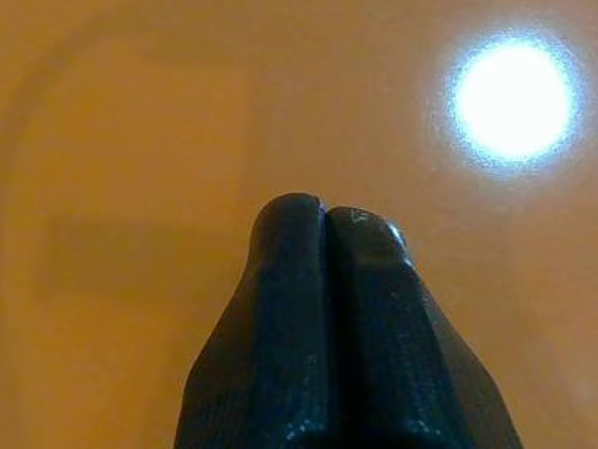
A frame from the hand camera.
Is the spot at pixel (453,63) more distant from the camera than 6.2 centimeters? Yes
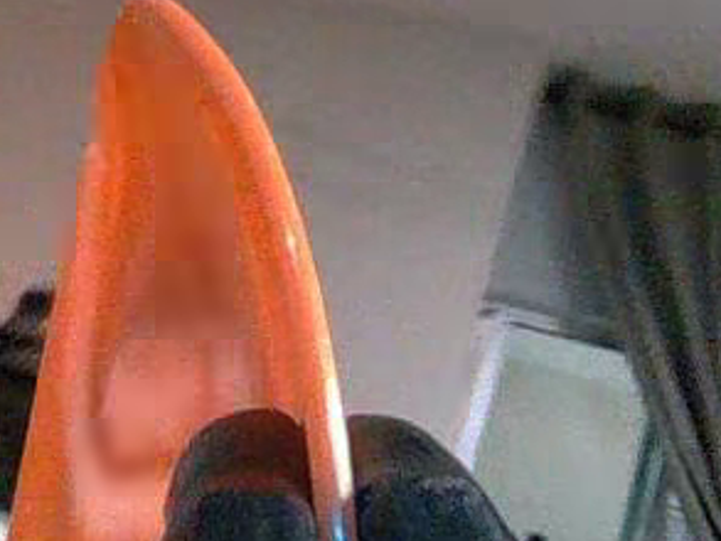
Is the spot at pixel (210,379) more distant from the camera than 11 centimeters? Yes
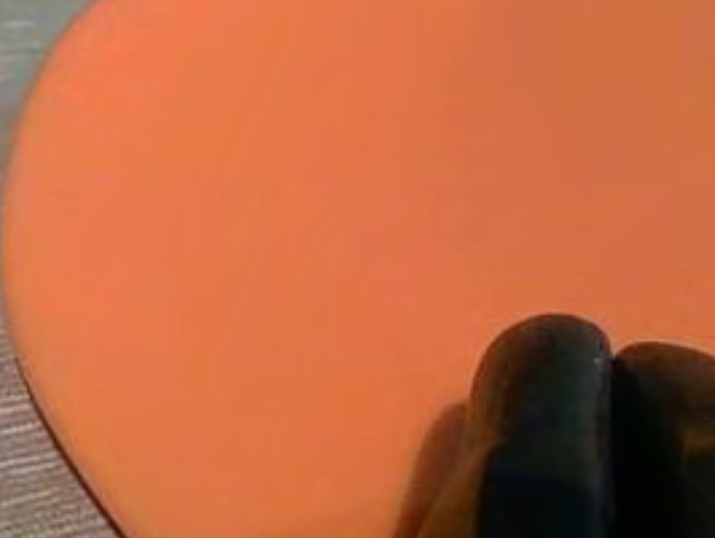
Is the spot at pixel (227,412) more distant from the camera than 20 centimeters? No
